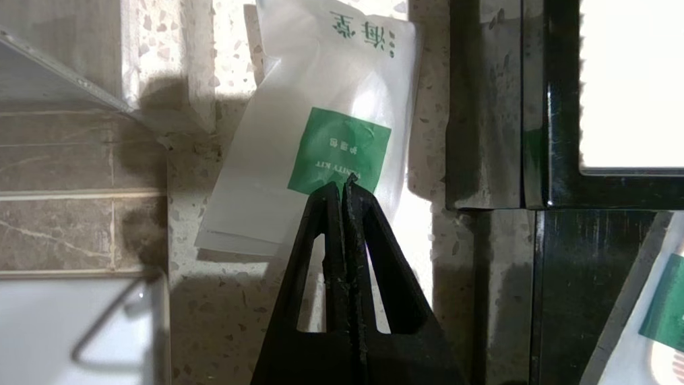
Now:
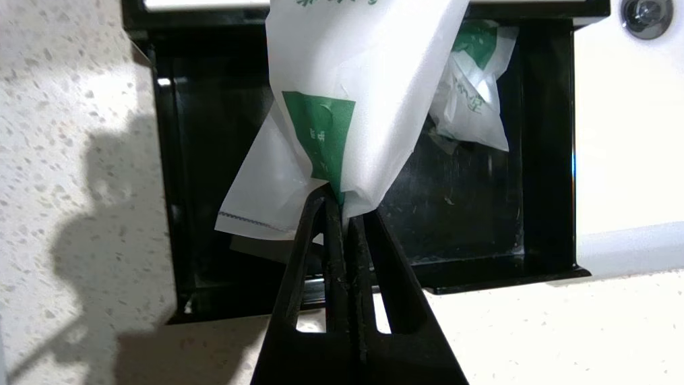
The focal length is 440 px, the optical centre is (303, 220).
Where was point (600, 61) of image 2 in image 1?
out of view
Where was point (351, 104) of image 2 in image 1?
moved
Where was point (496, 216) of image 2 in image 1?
out of view
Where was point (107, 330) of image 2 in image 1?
out of view
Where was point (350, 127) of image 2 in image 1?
moved
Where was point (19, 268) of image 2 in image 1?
out of view
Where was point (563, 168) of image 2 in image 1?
out of view
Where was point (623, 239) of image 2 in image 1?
out of view
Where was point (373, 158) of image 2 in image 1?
moved
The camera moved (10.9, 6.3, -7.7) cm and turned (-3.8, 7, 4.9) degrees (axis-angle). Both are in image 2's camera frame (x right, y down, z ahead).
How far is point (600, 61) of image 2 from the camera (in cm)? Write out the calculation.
In image 1: out of view, so can't triangulate
Depth by eye ~ 44.5 cm
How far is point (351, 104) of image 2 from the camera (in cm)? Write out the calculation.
In image 1: it moved, so can't triangulate
Depth by eye ~ 11.5 cm
